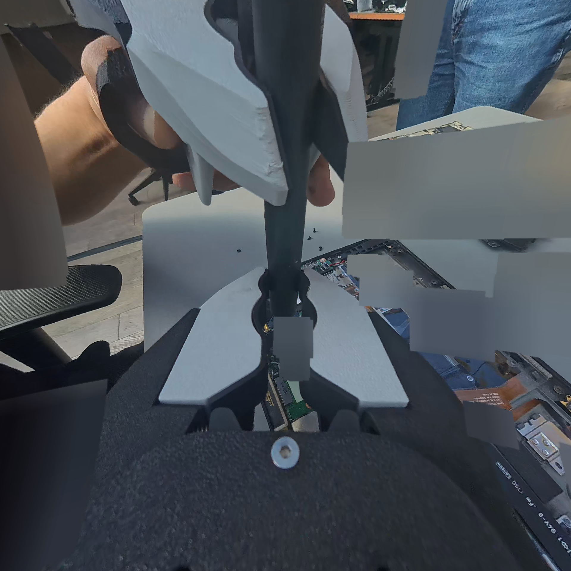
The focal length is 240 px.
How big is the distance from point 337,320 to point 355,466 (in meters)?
0.05

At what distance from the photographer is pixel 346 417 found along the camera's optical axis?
2.32 inches

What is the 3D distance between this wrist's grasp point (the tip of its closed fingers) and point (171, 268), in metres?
0.23

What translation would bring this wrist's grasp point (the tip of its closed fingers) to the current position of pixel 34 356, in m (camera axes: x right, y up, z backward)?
(-0.382, -0.117, -0.220)

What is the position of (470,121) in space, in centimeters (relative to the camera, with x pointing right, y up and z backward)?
(37.7, 33.6, -49.0)

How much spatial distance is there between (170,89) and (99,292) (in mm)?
326

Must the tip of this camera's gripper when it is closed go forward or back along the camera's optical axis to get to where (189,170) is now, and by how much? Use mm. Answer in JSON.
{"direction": "back", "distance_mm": 30}

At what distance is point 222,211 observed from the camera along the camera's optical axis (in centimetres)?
39.1

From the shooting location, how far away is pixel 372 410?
0.203 ft

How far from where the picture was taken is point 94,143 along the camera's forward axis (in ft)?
0.58

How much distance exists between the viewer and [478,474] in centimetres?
5.0

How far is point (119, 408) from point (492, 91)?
3.112 ft

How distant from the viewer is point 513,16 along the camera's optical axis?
519 millimetres

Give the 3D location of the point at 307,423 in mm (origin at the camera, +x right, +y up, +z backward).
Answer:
(16, -101, -176)

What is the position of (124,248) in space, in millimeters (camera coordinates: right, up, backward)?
(-1090, 253, -1625)

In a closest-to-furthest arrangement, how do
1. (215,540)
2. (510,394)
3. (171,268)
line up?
(215,540) → (510,394) → (171,268)

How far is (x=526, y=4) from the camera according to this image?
1.637ft

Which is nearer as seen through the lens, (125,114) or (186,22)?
(186,22)

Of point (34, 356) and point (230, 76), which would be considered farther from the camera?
point (34, 356)

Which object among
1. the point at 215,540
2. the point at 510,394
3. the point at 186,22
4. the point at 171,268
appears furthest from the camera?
the point at 171,268

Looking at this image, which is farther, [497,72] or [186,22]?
[497,72]

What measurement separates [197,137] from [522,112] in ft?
3.14

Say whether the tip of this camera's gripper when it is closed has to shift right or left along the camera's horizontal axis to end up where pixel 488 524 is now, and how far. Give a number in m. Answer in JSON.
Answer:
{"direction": "right", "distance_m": 0.035}

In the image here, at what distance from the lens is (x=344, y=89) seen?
0.215 ft

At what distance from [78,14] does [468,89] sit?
0.91 m

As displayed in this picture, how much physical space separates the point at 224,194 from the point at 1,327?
13.30 inches

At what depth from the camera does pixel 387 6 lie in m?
1.95
